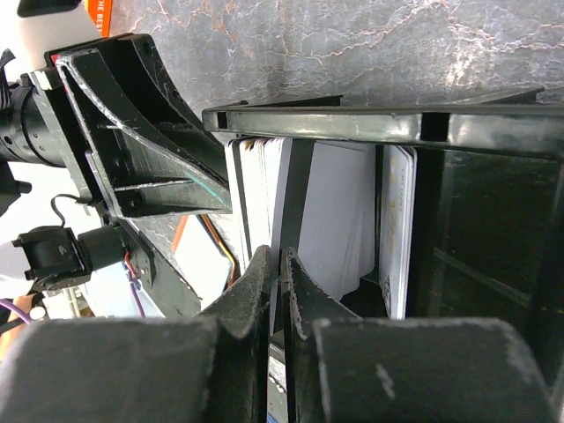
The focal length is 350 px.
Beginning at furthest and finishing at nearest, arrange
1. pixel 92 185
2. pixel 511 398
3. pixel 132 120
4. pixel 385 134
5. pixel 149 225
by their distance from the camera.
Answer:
pixel 149 225
pixel 92 185
pixel 132 120
pixel 385 134
pixel 511 398

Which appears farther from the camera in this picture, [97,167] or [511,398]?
[97,167]

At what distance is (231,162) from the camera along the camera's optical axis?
0.186 meters

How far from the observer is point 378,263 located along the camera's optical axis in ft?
0.650

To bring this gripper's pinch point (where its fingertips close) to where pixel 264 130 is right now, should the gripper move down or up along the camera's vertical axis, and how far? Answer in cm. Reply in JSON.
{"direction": "up", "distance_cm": 5.0}

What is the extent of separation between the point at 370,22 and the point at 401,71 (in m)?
0.030

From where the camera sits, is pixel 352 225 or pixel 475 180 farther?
pixel 352 225

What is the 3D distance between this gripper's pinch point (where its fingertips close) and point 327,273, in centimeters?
4.3

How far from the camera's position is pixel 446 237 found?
0.504 feet

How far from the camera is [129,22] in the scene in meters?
0.350

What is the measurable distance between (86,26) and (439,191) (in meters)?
0.211

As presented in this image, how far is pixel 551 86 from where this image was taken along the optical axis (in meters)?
0.125

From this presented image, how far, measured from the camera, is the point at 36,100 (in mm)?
187

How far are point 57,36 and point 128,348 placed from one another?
0.214 meters

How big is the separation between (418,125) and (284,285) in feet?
0.186

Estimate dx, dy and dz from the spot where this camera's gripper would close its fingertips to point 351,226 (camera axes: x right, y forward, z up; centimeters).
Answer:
(3.9, 3.1, 1.0)

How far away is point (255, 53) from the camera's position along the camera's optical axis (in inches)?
9.10

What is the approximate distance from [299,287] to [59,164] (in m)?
0.214

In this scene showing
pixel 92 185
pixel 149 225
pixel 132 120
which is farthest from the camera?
pixel 149 225

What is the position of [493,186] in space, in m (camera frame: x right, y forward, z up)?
(0.085, 0.137, 0.011)

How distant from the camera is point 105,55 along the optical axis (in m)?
0.201

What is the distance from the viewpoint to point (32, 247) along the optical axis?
0.455 metres

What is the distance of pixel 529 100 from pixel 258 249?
0.116m

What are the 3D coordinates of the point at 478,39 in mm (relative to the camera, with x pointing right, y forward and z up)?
(79, 137, 70)

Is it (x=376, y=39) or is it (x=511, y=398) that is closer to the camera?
(x=511, y=398)

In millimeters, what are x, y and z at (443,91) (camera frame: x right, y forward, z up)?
(72, 152, 54)

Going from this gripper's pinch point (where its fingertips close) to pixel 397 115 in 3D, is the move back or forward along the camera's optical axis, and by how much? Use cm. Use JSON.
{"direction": "back", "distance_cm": 5.6}
